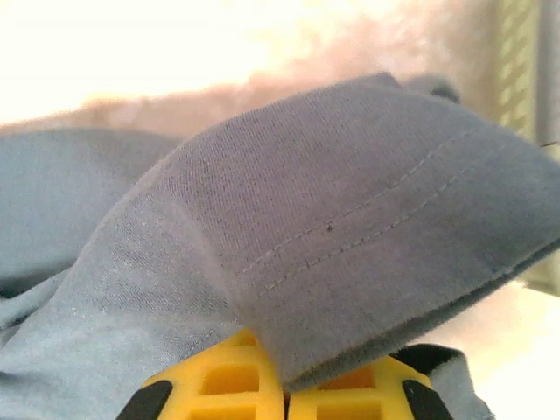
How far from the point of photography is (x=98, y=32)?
0.800 ft

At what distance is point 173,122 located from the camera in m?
0.233

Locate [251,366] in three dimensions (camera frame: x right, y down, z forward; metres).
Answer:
(-0.006, 0.031, 0.070)

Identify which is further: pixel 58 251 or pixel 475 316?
pixel 58 251

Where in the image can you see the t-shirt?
[350,219]

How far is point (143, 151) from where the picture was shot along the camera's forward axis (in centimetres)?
23.1

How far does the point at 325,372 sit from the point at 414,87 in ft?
0.677

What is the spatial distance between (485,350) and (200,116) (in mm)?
231

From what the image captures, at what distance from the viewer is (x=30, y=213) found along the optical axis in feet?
0.769

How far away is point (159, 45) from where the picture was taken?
0.239 metres

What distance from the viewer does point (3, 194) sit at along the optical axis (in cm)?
23.7

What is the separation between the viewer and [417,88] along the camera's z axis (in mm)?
218

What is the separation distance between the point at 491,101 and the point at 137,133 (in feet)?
0.754

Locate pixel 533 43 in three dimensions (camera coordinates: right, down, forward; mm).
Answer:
(120, -81, 162)

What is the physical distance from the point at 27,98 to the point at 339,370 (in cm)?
28.6

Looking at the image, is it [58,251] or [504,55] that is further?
[58,251]

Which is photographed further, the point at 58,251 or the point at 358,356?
the point at 58,251

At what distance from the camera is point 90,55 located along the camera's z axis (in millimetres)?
243
